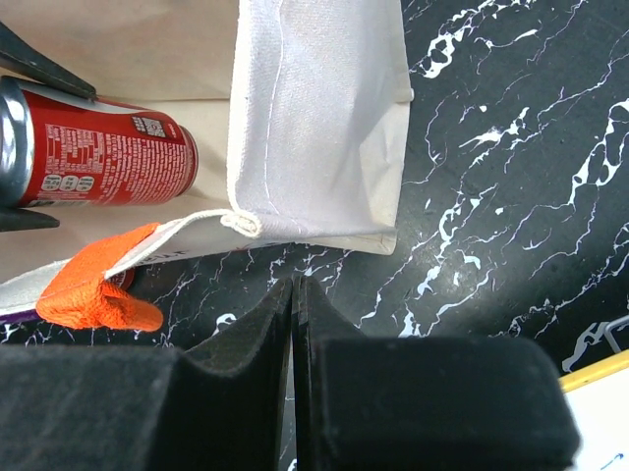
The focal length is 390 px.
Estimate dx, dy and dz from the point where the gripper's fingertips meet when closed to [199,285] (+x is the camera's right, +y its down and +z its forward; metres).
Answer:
(-0.106, 0.029, 0.231)

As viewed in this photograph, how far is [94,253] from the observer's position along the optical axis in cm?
14.3

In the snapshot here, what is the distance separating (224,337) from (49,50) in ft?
0.99

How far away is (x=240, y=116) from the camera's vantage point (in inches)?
3.94

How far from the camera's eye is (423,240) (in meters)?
0.34

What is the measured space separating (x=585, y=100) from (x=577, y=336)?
194 millimetres

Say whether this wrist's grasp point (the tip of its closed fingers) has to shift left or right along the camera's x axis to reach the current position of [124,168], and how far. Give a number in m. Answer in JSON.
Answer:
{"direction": "left", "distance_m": 0.099}

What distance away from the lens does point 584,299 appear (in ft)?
1.02

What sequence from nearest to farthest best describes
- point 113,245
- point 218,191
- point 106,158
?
point 113,245, point 106,158, point 218,191

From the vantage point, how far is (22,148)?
173mm

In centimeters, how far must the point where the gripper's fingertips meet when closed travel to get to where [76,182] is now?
13.2

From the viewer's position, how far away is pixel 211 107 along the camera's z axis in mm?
384

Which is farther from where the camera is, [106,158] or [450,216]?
[450,216]

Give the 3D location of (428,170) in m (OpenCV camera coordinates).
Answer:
(0.100, -0.061, 0.341)

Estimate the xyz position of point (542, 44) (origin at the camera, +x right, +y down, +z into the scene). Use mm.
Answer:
(194, -167, 327)

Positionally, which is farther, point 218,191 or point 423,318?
point 218,191

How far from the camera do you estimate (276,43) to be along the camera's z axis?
11.3 cm

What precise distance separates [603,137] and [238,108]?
337 millimetres

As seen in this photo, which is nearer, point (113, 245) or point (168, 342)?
point (113, 245)

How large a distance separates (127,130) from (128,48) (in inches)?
4.74

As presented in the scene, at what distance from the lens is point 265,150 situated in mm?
114

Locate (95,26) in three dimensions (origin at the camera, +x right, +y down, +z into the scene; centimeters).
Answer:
(-15.1, -14.6, 26.2)

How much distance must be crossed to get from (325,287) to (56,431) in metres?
0.33

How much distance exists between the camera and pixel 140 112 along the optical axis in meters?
0.23

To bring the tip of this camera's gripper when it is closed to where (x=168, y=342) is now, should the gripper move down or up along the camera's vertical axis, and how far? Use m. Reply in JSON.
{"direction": "down", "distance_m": 0.087}

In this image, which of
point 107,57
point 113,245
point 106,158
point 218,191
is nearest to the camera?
point 113,245

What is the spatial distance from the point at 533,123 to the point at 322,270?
0.22 metres
